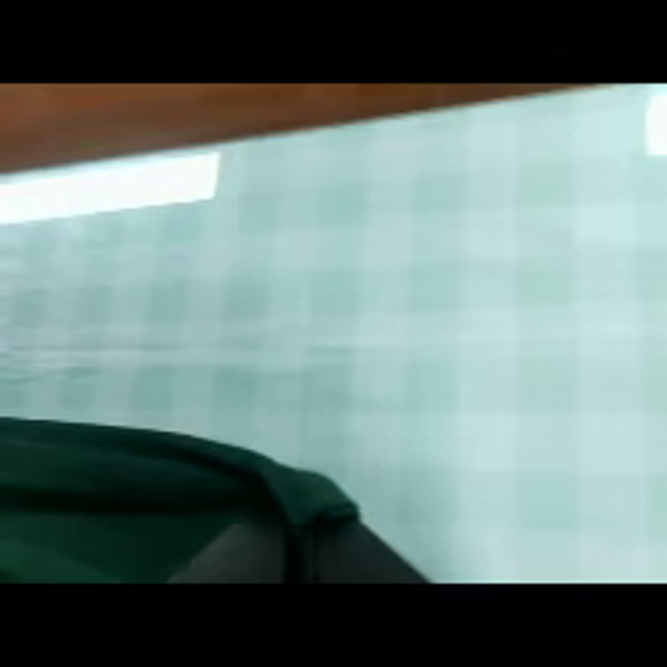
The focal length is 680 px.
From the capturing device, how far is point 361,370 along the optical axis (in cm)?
50.7

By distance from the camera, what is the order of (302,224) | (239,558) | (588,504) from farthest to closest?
(302,224), (588,504), (239,558)

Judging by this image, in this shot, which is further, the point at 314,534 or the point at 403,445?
the point at 403,445

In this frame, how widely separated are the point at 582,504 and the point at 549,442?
4.4 centimetres

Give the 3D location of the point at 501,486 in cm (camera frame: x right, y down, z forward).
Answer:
(14.0, 7.7, 44.9)

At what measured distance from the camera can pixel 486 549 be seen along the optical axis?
441mm

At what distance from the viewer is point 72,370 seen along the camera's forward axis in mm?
599

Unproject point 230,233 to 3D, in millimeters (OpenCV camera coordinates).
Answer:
(-51, -118, 586)

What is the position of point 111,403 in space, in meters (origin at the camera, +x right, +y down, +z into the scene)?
(-0.150, 0.028, 0.575)

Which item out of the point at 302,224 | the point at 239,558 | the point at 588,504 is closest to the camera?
the point at 239,558

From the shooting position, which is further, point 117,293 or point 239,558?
point 117,293

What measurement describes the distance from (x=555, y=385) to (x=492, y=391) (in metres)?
0.04

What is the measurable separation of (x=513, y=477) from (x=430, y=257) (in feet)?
0.57

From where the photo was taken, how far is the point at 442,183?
530mm

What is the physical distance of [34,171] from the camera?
2.255 feet

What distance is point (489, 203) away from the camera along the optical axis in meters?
0.51

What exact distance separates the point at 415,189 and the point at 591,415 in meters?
0.22

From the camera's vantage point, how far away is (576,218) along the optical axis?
485 mm

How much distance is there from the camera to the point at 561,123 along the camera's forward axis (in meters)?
0.51

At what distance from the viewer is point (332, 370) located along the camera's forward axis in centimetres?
51.6

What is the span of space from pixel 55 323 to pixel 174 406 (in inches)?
6.21

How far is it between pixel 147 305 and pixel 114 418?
0.10 meters

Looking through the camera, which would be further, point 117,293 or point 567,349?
point 117,293
